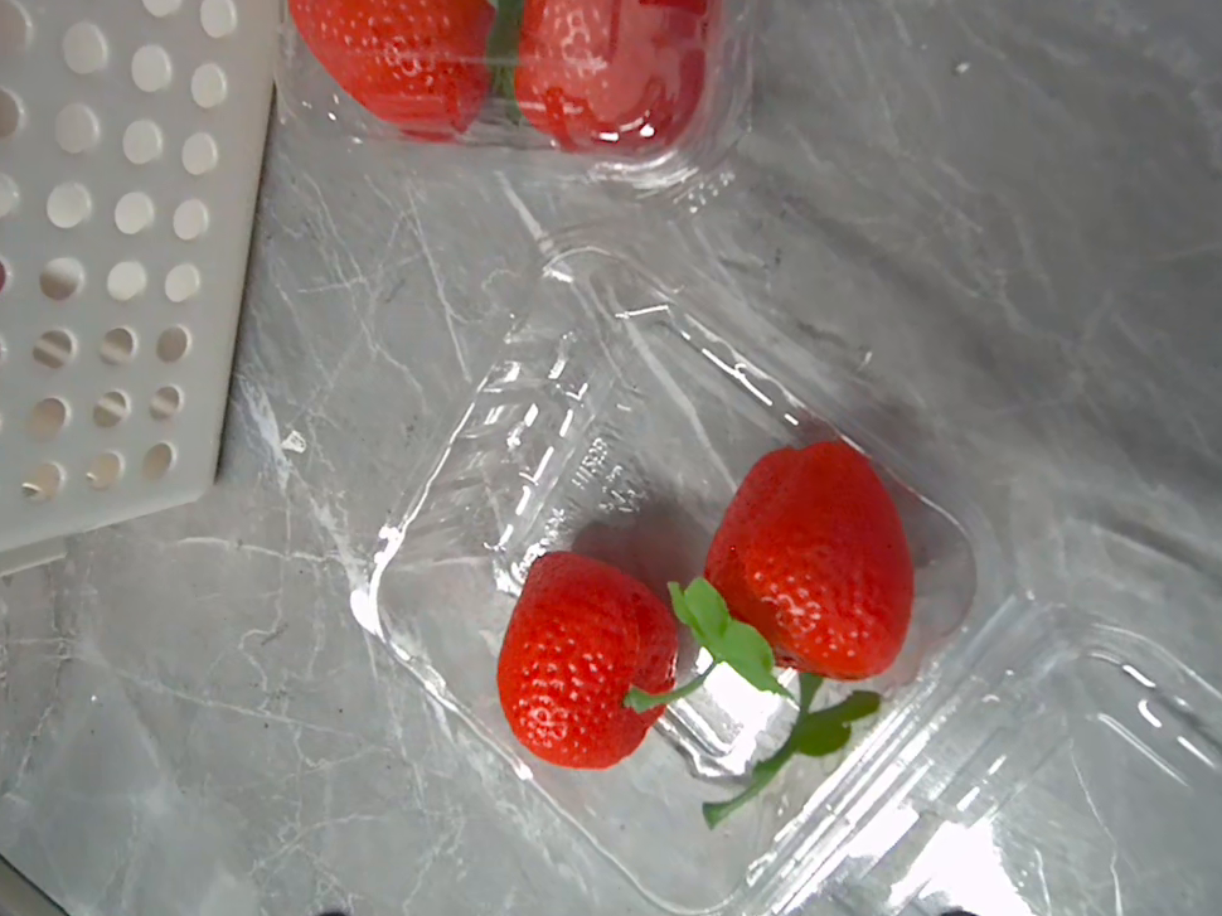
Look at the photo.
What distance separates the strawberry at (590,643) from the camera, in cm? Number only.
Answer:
17.3
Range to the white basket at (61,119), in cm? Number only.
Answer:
17.6
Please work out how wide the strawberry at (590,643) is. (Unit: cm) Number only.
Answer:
3.2
